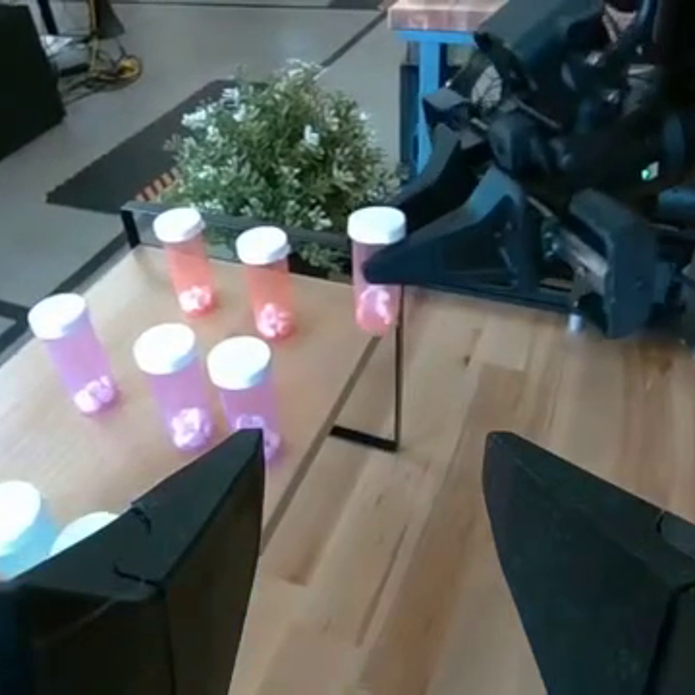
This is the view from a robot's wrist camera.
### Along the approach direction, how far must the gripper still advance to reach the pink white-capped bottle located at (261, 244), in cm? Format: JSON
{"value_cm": 23.5}

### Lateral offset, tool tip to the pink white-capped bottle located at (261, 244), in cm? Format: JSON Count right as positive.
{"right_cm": -4.6}

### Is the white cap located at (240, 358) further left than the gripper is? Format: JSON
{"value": true}

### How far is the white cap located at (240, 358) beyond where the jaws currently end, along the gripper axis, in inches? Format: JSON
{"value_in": 6.0}

